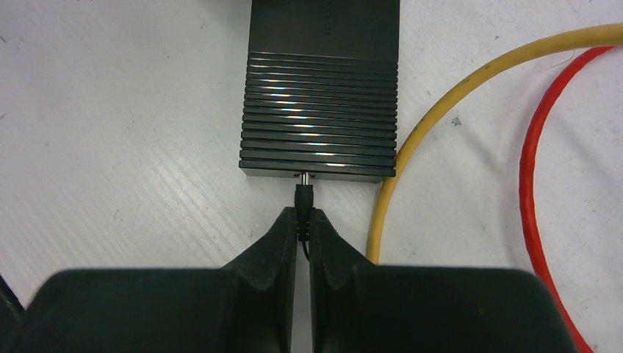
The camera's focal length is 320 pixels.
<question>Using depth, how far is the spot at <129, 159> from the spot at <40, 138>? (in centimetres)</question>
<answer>Around 4.4 cm.</answer>
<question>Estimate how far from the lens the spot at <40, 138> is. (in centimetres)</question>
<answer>Estimated at 15.3 cm.</answer>
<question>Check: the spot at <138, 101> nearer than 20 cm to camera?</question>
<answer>yes</answer>
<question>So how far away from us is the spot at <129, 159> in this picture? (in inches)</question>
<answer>Its depth is about 6.1 in.</answer>
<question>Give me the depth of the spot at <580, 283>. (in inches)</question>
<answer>It's about 6.3 in away.</answer>
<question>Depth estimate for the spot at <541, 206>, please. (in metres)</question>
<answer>I'd estimate 0.162 m.</answer>
